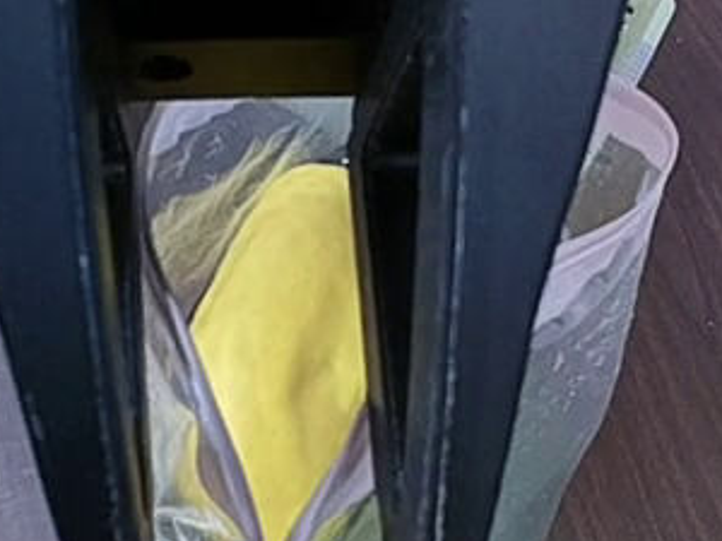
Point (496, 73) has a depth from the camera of 65 mm.
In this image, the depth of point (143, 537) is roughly 70 mm.
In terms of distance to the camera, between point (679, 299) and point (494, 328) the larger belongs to point (679, 299).
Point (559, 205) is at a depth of 68 mm.
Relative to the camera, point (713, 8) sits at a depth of 639 mm.
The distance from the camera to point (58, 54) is 58 mm.
